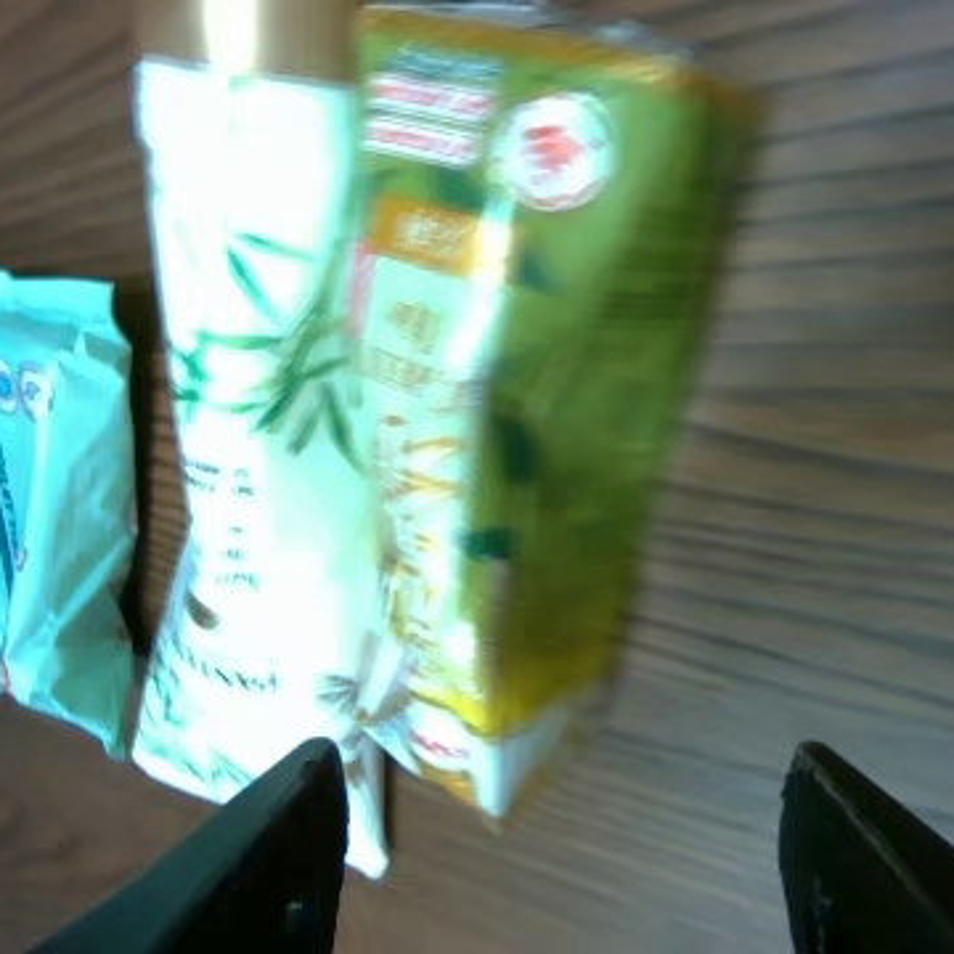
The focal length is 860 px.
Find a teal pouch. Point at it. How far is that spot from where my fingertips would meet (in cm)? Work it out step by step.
Where the fingertips would meet: at (557, 789), depth ≈ 9.5 cm
Teal pouch: at (17, 353), depth ≈ 20.7 cm
Forward = object depth - fingertip depth = 20.7 - 9.5 = 11.2 cm
Right of the fingertips ≈ -13.1 cm
Down from the fingertips ≈ -6.4 cm
Straight-line distance = √(forward² + right² + down²) = √(11.2² + (-13.1)² + (-6.4)²) = 18.4 cm
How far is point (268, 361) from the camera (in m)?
0.153
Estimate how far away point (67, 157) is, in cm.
22.0
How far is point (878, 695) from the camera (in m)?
0.160
